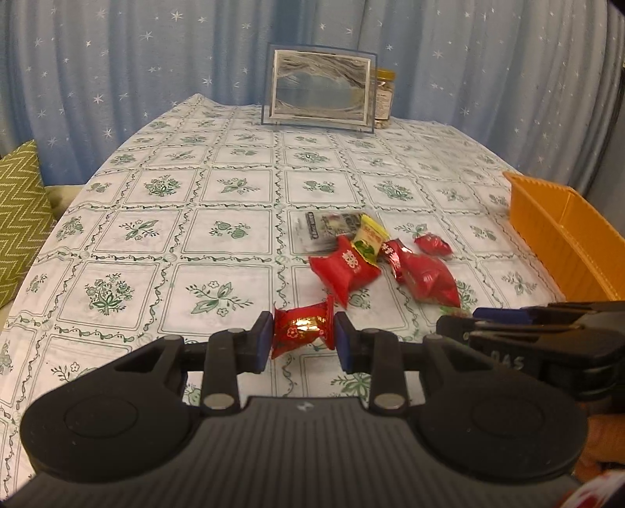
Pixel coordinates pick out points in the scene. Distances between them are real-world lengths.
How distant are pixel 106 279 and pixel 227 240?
0.396 ft

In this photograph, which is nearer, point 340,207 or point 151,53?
point 340,207

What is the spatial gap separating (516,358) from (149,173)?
42.9 centimetres

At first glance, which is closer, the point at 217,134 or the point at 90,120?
the point at 217,134

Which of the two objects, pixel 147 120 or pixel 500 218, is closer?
pixel 500 218

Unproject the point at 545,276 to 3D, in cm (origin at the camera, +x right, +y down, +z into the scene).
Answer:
(29.1, 3.5, 26.2)

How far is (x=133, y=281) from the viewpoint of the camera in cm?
21.6

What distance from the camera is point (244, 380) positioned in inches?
6.56

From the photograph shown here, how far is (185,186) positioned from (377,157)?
0.300 meters

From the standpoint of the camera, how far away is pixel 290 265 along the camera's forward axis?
0.250m

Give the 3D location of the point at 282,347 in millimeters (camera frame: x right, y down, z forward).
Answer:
(-11, 51, 142)

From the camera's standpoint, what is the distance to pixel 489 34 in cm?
61.2

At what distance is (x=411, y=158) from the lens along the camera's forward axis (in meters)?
0.467

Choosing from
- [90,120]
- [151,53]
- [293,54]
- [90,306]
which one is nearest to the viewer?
[90,306]

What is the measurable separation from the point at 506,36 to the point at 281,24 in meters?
0.749

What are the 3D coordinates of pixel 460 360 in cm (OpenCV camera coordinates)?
(4.9, 3.5, 7.7)

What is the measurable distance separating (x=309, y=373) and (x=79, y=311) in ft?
0.624

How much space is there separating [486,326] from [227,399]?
0.477 feet

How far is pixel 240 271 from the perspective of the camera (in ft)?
0.783

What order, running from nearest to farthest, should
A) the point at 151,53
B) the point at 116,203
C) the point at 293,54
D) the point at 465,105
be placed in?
1. the point at 116,203
2. the point at 293,54
3. the point at 151,53
4. the point at 465,105

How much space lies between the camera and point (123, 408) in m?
0.050

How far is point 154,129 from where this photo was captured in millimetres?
495

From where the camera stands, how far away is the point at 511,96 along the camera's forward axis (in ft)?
2.363
